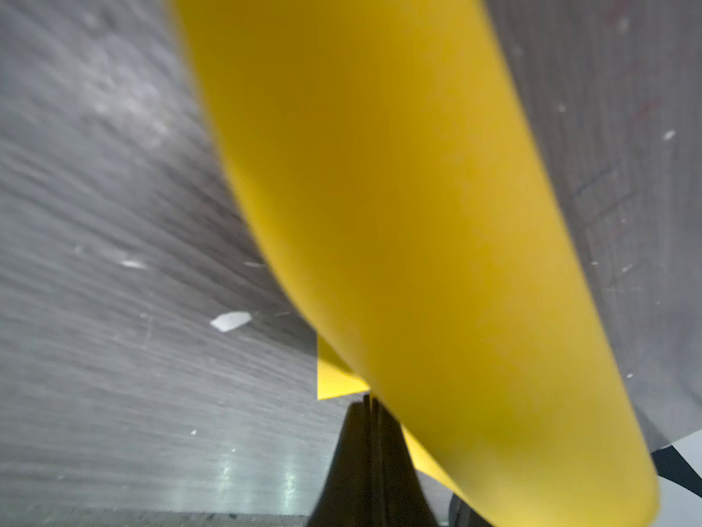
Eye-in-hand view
The camera sees the point at x=343, y=398 at a depth of 11.5 cm.
distance from the point at x=16, y=284 to the point at x=32, y=445 is roughly 6.2 cm
Seen from the camera, the point at x=633, y=75 lies at a depth of 5.8 cm.
